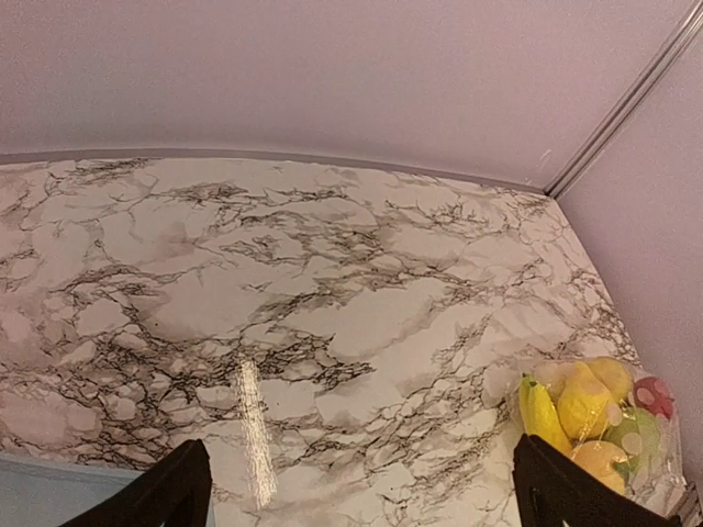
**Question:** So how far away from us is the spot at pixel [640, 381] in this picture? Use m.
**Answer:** 0.359

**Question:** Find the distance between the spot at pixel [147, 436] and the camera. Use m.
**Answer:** 0.270

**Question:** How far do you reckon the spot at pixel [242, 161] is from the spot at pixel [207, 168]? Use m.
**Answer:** 0.053

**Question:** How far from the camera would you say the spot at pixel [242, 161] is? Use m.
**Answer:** 0.496

